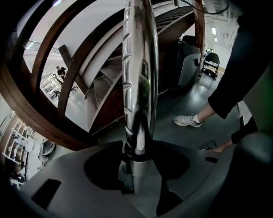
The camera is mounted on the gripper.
<question>What is the depth value of the spot at pixel column 112, row 107? Tell me briefly.</question>
<answer>About 54.0 cm from the camera.</answer>
<question>The spot at pixel column 85, row 106 is how far from the camera? Answer in a sentence.</question>
<answer>The depth is 115.8 cm.</answer>
<question>depth of the spot at pixel column 102, row 85
Tell me briefly.</question>
<answer>Around 86.8 cm.</answer>
<question>Guess how far the spot at pixel column 120, row 83 is from the lens. Tell me briefly.</question>
<answer>46.5 cm.</answer>
